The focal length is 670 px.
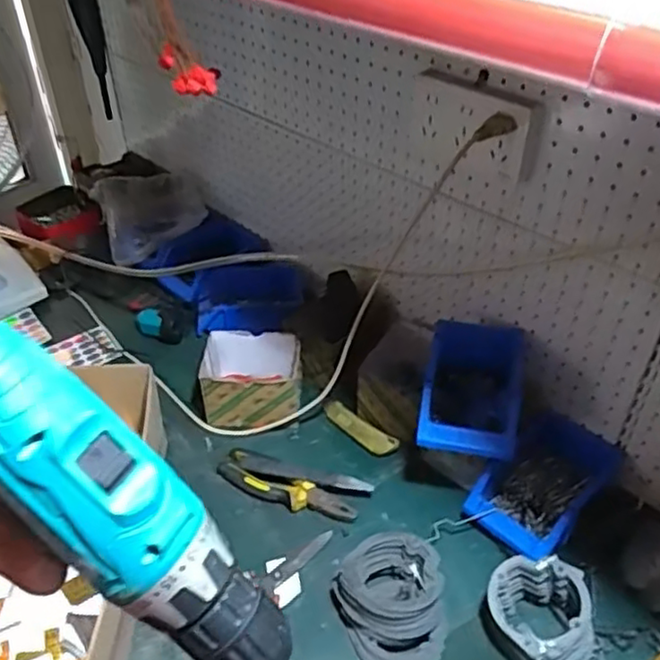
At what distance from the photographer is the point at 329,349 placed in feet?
3.289

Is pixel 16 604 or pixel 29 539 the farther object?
pixel 16 604

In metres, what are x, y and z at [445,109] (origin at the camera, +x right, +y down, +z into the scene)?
(0.138, -0.263, 0.802)

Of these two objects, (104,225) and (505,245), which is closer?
(505,245)

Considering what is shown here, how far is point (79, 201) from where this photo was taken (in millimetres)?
1420

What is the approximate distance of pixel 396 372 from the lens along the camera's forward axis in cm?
104.1

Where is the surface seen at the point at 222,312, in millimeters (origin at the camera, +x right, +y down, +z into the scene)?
(-178, -28, 1102)

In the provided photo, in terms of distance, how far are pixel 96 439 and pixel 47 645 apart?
1.949 ft

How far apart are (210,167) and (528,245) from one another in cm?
69.6

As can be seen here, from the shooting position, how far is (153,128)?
1617 millimetres

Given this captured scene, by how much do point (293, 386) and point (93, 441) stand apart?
0.687 m

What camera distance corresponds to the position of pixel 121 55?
54.90 inches

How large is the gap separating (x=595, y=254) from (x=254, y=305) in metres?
0.566

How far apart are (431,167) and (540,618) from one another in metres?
0.562

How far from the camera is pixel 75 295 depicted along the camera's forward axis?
1248 millimetres

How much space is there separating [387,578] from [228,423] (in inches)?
12.81

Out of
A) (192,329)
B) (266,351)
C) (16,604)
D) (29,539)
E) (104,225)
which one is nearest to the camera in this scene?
(29,539)

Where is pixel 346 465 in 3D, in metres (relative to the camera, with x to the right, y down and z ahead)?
(0.022, 0.189, 0.933)

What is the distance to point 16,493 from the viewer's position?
24.3 cm

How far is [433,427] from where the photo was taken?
799 millimetres

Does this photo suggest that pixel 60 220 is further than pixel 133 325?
Yes

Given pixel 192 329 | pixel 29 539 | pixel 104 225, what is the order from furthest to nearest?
1. pixel 104 225
2. pixel 192 329
3. pixel 29 539

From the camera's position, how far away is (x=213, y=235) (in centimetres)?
125.9
